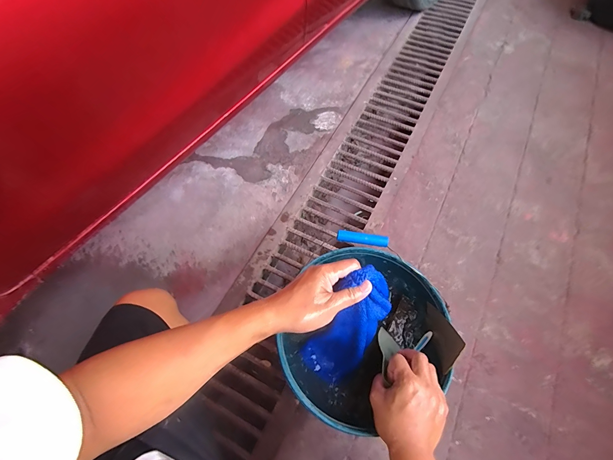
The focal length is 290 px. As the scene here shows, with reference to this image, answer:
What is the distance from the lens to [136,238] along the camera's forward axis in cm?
101.4

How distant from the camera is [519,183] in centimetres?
104.6

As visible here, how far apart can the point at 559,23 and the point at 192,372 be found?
7.570ft

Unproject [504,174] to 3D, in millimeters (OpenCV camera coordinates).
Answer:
(728, -202, 1064)

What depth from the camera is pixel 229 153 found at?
1196 mm

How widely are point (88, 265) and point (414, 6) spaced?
189.7cm

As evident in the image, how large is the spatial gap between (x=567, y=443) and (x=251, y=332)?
85.2cm

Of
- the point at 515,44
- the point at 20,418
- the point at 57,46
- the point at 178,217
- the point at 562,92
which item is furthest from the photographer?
the point at 515,44

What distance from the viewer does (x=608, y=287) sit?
856 mm

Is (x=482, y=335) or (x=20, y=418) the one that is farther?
(x=482, y=335)

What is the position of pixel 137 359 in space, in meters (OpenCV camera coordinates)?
(-0.183, 0.140, 0.314)

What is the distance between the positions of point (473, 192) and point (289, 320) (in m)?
0.945

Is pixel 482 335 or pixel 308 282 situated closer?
pixel 308 282

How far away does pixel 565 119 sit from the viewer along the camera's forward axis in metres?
1.186

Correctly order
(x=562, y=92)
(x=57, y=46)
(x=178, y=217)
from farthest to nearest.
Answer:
(x=562, y=92), (x=178, y=217), (x=57, y=46)

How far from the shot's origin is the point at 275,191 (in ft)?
3.491

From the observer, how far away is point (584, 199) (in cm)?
100.8

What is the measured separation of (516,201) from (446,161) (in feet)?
0.890

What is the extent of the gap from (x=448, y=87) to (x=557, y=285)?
3.024 ft

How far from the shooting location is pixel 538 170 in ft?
3.519

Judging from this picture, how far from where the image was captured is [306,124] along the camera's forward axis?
1.225 m

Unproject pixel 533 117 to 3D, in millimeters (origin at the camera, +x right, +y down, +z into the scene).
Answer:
(935, -461, 1193)

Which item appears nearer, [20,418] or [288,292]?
[20,418]
